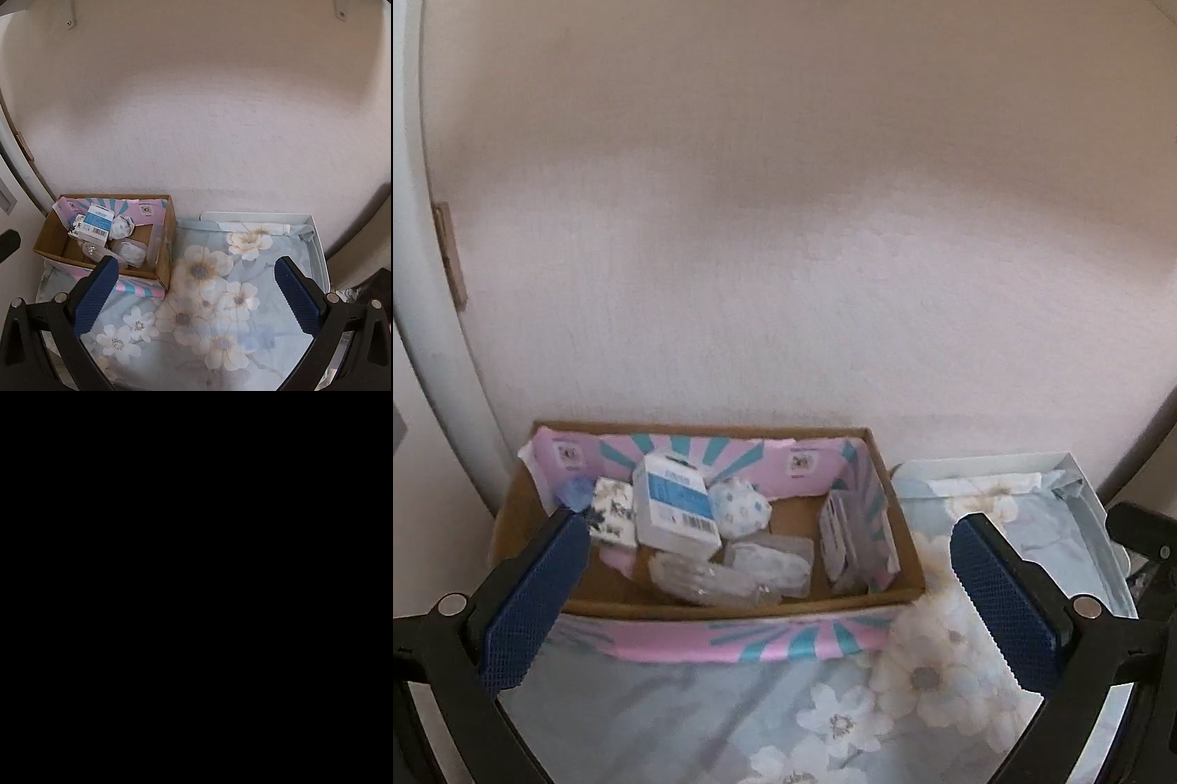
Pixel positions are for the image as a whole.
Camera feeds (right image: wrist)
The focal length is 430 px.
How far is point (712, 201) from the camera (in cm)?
26.8
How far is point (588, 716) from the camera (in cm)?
26.8
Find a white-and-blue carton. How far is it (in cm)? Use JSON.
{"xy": [674, 507], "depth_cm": 35.6}
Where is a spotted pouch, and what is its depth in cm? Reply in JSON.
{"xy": [740, 507], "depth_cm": 38.7}
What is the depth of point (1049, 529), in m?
0.467
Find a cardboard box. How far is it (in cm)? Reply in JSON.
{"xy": [743, 594], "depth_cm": 34.9}
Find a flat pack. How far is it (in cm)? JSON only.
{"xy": [838, 539], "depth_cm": 39.1}
